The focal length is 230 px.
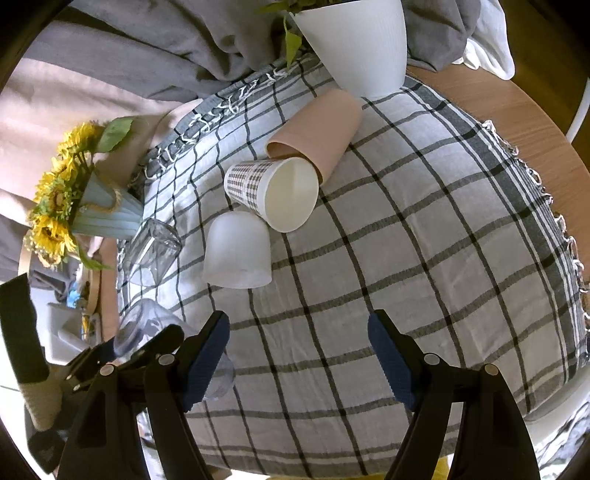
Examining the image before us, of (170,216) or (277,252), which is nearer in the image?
(277,252)

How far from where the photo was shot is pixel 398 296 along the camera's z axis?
175 mm

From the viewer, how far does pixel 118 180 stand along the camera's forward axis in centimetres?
38.7

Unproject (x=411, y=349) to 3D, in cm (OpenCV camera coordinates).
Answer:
(4.4, 3.7, 7.4)

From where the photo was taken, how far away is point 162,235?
0.28 m

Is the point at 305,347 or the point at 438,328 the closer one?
the point at 438,328

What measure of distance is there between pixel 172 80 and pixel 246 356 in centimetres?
46.4

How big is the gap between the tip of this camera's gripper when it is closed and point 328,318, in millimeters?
74

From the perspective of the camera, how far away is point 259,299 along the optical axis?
228 mm

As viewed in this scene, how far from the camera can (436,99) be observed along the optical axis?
19.6cm

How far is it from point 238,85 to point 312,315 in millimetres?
409

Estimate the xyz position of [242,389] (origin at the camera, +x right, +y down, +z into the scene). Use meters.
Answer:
(-0.059, 0.147, 0.208)

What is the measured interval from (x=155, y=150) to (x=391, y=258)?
49.9 centimetres

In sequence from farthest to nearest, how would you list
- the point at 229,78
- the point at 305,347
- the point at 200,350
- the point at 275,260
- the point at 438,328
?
the point at 229,78 → the point at 275,260 → the point at 305,347 → the point at 438,328 → the point at 200,350

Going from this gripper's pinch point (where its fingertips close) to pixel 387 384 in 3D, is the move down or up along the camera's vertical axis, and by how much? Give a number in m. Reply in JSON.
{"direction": "down", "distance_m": 0.075}

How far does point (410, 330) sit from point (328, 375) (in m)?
0.08

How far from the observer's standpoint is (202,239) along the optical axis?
290mm

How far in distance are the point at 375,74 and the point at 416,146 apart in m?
0.11

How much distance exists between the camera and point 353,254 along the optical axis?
0.20 metres

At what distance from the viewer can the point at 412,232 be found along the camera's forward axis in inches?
7.23

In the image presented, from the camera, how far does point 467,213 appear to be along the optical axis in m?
0.16

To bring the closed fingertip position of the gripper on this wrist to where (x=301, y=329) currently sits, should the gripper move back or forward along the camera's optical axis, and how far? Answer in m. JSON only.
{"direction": "forward", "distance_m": 0.072}

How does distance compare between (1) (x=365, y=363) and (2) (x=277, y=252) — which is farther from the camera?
(2) (x=277, y=252)

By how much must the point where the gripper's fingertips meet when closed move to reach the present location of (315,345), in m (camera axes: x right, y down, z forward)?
(0.015, 0.047, 0.063)

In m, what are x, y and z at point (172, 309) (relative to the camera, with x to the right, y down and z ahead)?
(-0.179, 0.081, 0.282)

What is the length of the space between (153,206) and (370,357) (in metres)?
0.45

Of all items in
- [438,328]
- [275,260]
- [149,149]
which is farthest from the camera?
[149,149]
